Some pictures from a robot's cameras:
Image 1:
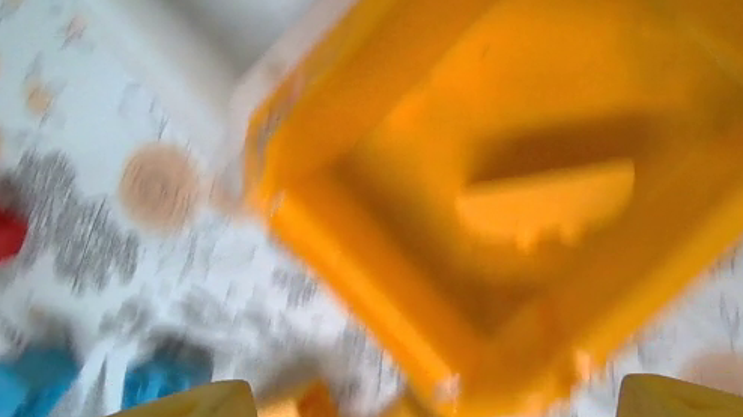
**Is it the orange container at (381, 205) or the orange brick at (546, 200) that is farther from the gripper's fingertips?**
orange container

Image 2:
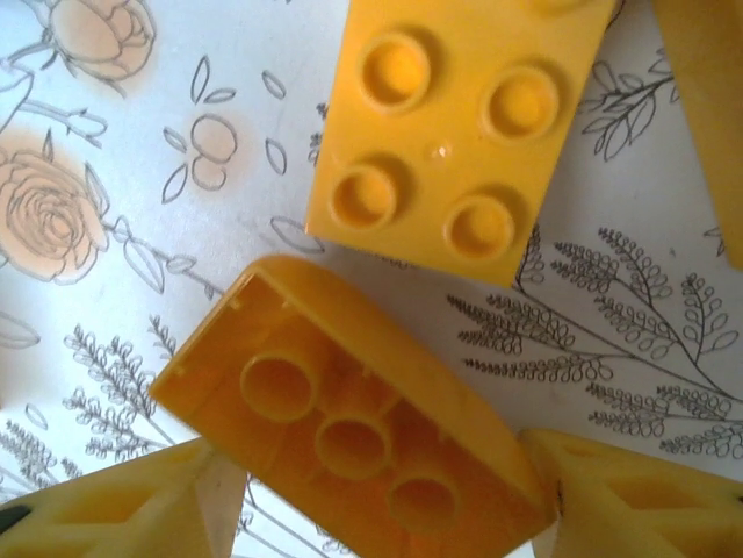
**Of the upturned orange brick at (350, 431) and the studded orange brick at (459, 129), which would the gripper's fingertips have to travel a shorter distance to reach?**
upturned orange brick

